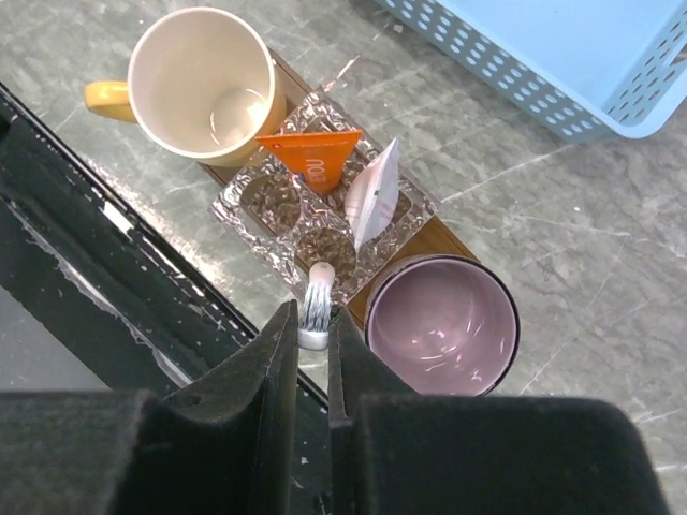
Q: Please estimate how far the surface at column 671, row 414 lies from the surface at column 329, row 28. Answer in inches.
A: 16.5 inches
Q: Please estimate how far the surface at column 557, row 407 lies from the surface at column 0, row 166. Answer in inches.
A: 18.6 inches
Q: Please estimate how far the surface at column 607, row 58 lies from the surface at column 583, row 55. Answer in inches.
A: 0.7 inches
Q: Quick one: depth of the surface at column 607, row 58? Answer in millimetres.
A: 363 millimetres
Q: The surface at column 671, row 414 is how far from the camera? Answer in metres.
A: 0.385 metres
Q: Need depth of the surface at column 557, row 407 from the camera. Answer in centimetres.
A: 3.3 centimetres
